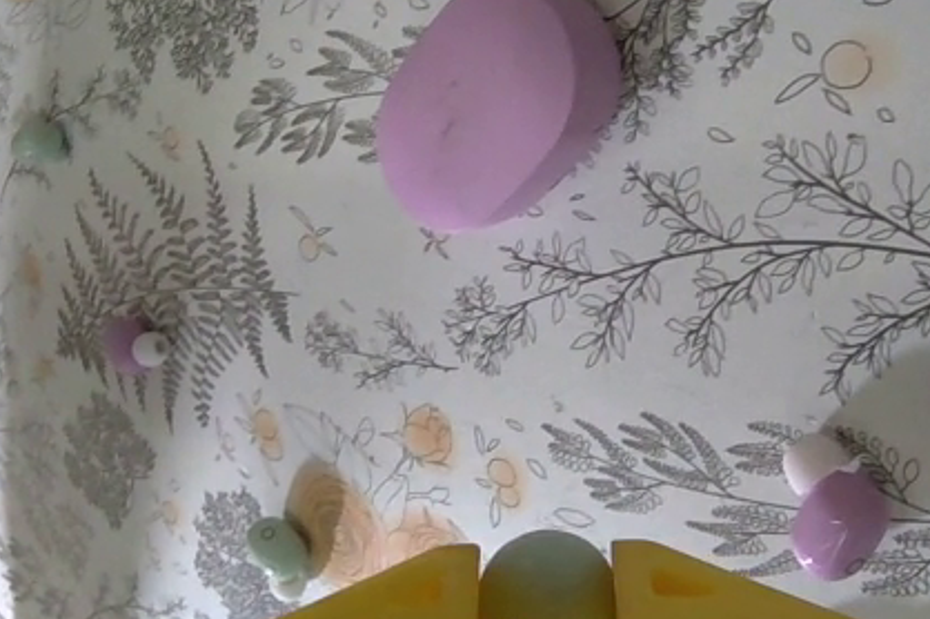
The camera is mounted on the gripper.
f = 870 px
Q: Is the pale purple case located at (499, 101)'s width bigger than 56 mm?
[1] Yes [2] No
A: 2
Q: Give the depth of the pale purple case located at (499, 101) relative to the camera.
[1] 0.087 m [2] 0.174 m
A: 2
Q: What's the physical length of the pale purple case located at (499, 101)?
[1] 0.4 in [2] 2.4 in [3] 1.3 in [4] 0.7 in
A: 2
